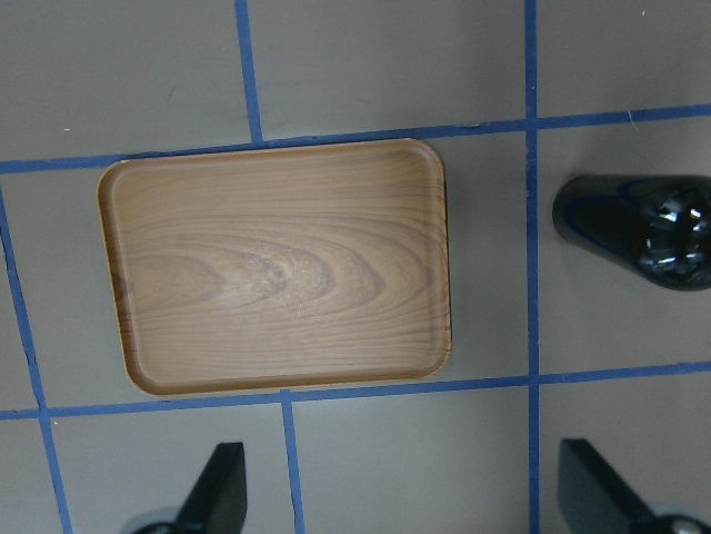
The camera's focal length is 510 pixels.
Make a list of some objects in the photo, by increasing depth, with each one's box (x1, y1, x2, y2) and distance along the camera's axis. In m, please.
1. black glossy bottle: [553, 176, 711, 290]; 0.322 m
2. brown wooden tray: [98, 139, 450, 394]; 0.474 m

